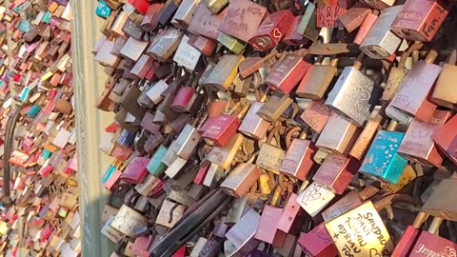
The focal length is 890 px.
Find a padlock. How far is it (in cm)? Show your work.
Location: (419, 94)
Edges: (409, 115), (432, 49)
Apparent size = √((432 − 409)² + (115 − 49)²) = 70 px
Physical size ≈ 5.2 cm
Distance from the camera = focal length × physical size ÷ apparent size = 890 × 5.2 ÷ 70 = 66.1 cm
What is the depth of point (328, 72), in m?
0.762
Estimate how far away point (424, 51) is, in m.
0.708
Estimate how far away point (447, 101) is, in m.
0.645
